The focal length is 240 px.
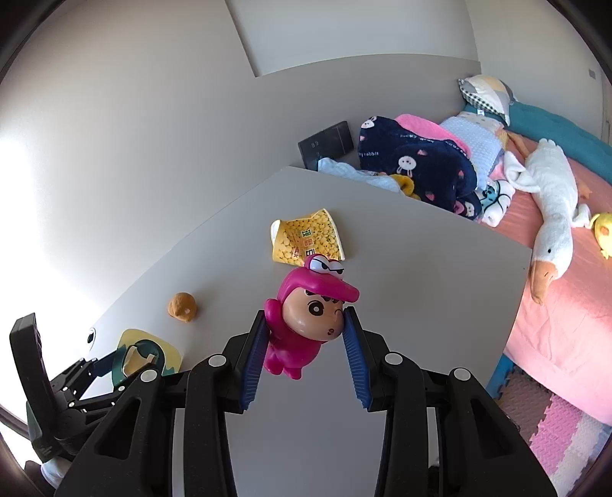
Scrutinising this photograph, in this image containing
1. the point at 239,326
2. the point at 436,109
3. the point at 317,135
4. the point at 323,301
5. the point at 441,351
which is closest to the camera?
the point at 323,301

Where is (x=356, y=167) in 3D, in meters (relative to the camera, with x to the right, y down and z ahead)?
(0.146, -0.260, 0.633)

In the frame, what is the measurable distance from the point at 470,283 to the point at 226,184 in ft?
1.430

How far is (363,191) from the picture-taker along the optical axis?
1.162 feet

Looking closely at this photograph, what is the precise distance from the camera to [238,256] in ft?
1.072

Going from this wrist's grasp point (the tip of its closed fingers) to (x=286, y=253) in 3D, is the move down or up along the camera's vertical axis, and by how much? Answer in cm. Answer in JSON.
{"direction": "up", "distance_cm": 4.1}

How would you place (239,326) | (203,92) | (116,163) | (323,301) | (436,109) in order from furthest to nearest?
(436,109) > (203,92) > (116,163) > (239,326) > (323,301)

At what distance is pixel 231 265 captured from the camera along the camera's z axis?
318 millimetres

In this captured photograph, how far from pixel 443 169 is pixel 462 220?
0.206 meters

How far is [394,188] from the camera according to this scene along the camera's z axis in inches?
15.25

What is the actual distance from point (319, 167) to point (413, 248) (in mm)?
369

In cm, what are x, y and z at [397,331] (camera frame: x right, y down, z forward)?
(8.2, 6.7, 19.2)

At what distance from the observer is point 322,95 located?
0.468m

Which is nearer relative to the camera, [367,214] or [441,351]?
[441,351]

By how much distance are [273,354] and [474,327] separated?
18.0 centimetres

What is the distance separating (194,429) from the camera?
44 millimetres

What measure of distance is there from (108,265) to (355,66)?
75.6cm

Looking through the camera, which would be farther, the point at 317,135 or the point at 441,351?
the point at 317,135

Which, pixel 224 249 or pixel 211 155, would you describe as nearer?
pixel 224 249

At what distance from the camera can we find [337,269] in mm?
119

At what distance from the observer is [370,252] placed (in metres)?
0.265

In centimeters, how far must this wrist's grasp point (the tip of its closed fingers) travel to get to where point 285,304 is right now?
2.7

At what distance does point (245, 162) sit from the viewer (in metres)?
0.436

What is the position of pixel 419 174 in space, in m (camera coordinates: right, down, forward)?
(0.235, -0.171, 0.425)

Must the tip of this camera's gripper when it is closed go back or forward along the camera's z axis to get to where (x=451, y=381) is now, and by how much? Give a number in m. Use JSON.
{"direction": "back", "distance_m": 0.070}

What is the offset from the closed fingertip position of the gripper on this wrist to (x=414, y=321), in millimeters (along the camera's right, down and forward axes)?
(98, 23, 64)

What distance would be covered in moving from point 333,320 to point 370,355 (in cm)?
2.8
